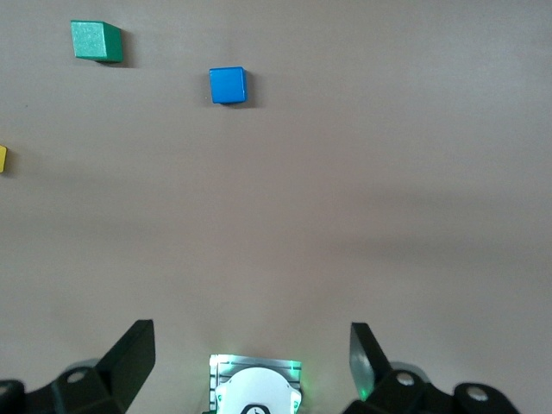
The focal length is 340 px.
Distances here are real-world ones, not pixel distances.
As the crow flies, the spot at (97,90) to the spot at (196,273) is 37 centimeters.
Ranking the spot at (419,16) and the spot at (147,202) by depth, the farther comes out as the spot at (147,202).
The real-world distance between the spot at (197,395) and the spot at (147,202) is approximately 46 centimeters.
